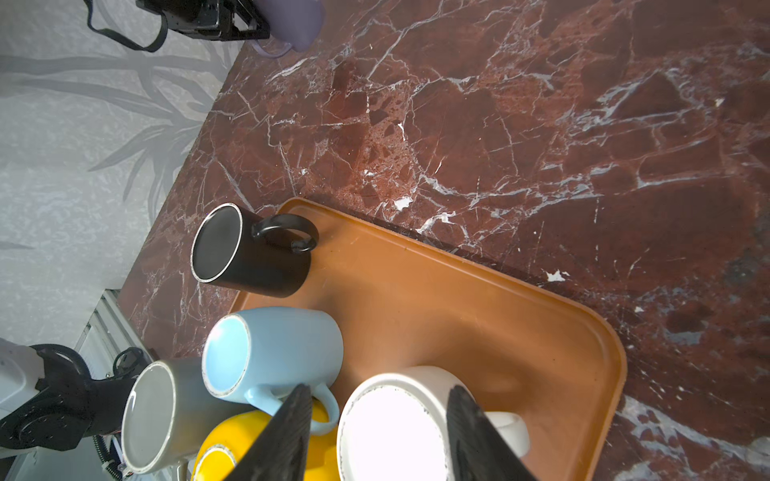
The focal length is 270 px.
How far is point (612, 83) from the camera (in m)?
0.24
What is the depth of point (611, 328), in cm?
18.1
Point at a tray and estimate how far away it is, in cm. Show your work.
Location: (418, 306)
Edges: (295, 293), (613, 413)
Apparent size = sqrt((613 - 295)**2 + (413 - 293)**2) = 340 px
Physical size ~ 29.7 cm
Distance = focal length * physical size / apparent size = 270 * 29.7 / 340 = 23.6 cm
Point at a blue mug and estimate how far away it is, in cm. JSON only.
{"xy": [271, 349], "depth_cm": 21.4}
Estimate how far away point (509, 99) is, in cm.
27.8
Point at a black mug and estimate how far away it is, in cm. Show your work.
Location: (250, 254)
Edges: (246, 290), (260, 217)
Apparent size = sqrt((260 - 246)**2 + (290 - 217)**2) = 74 px
Physical size ~ 7.6 cm
Distance = focal length * physical size / apparent size = 270 * 7.6 / 74 = 27.7 cm
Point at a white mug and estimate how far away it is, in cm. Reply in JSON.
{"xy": [426, 383], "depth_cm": 17.1}
